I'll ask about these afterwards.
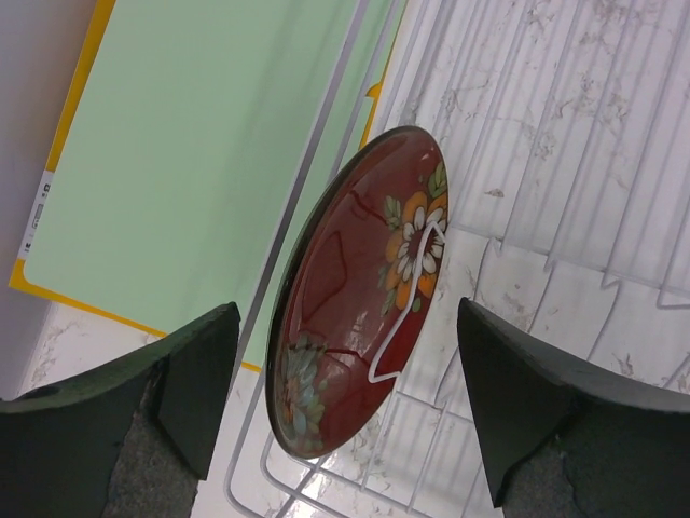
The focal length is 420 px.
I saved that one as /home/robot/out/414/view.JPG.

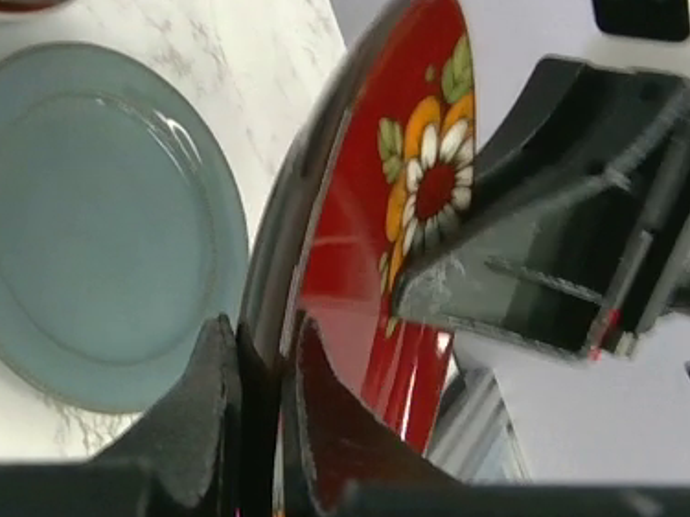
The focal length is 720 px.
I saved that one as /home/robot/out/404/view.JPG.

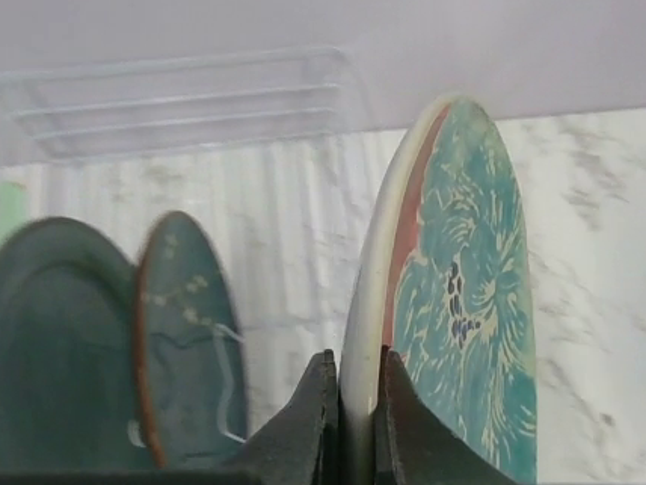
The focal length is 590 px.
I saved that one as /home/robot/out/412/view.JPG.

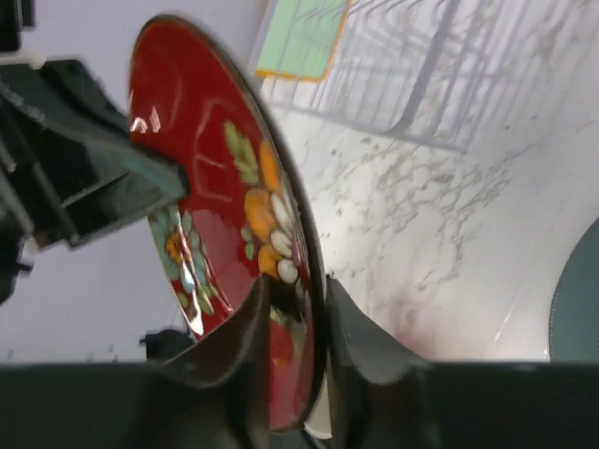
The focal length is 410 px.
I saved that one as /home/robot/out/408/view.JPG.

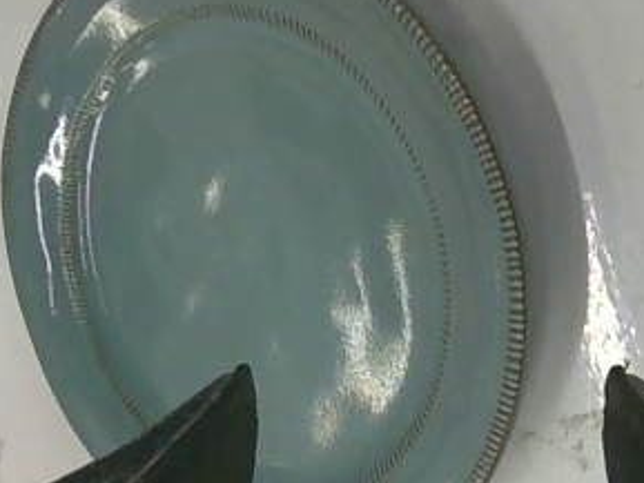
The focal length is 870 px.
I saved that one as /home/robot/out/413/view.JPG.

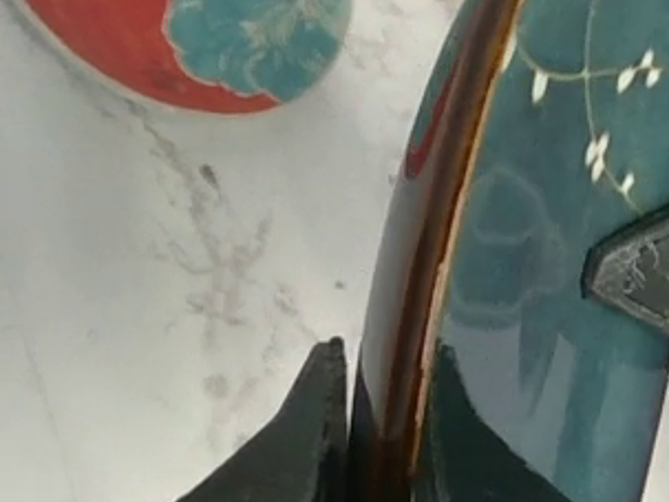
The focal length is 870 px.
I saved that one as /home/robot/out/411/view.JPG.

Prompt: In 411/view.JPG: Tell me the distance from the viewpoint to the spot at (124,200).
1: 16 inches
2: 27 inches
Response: 1

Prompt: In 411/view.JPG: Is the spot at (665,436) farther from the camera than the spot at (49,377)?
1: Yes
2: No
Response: 1

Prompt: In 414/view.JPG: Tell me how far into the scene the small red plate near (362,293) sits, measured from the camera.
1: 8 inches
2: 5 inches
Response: 1

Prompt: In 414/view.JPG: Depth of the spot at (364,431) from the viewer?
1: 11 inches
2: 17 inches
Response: 1

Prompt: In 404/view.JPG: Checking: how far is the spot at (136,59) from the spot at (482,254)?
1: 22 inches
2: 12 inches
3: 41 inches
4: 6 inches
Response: 2

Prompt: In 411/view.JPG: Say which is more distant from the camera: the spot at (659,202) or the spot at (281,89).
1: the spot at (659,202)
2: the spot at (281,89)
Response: 2

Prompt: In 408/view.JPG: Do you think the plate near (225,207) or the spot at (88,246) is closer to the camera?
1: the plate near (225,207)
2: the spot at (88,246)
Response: 1

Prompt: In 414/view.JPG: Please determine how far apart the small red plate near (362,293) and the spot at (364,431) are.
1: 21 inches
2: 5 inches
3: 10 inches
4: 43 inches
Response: 2

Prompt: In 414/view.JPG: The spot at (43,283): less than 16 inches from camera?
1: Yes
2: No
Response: 1

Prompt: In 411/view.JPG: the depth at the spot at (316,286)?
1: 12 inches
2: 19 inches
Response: 2

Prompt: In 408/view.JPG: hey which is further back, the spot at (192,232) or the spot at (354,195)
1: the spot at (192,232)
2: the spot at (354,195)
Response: 2

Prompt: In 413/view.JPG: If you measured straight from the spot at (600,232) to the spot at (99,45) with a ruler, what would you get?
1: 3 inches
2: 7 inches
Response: 2

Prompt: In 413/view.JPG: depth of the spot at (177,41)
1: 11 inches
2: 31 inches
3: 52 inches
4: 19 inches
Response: 1

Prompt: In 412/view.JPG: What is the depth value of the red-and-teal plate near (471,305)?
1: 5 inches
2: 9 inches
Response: 2

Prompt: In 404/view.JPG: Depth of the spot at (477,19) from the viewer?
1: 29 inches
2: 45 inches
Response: 1

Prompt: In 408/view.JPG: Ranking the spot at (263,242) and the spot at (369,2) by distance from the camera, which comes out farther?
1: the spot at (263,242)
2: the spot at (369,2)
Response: 2

